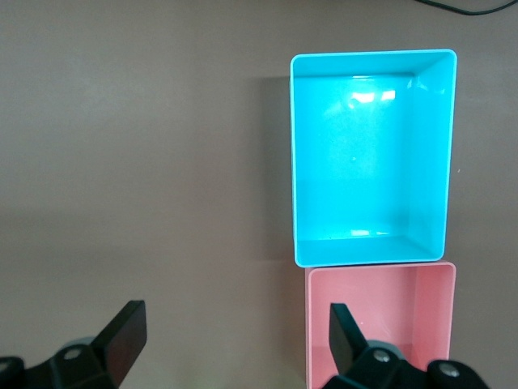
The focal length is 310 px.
object width the blue bin at 373,113 - 24.9 cm.
range the pink bin at 400,304 to the blue bin at 373,113 - 37.5 cm.
